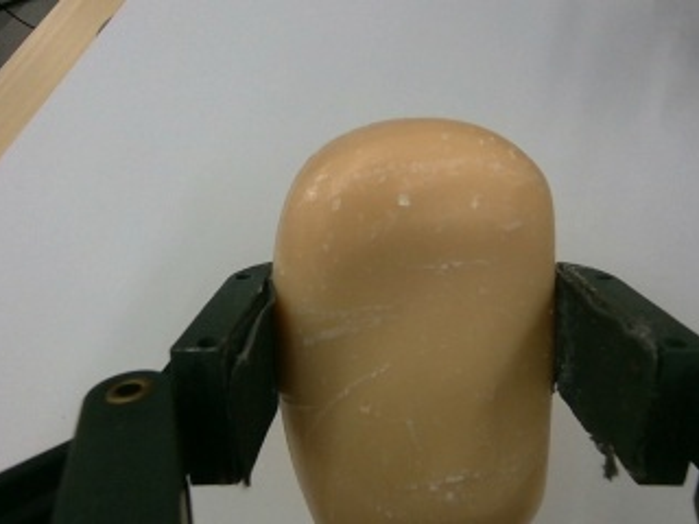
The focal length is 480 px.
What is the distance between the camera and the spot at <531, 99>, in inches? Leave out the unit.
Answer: 10.3
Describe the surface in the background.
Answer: A plain white surface with a wooden edge
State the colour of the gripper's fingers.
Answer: Black
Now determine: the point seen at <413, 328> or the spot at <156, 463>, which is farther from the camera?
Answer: point seen at <413, 328>
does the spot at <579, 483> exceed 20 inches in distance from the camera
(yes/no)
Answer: no
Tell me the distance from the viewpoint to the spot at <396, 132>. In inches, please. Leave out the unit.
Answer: 3.3
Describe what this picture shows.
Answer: A black two-fingered gripper holds a smooth, rounded, tan-orange object with scuff marks above a plain white surface.
